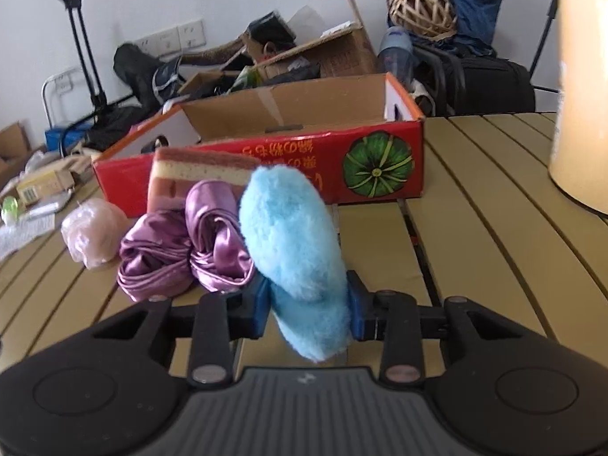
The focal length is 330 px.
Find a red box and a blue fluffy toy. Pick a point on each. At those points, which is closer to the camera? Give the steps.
Red box: pixel (354, 133), depth ≈ 25.4 cm
Blue fluffy toy: pixel (285, 219), depth ≈ 11.1 cm
Compare the depths: 11.1 < 25.4
Closer to the camera: blue fluffy toy
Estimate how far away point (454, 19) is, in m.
0.727
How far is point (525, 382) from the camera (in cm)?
4.6
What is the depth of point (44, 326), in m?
0.197
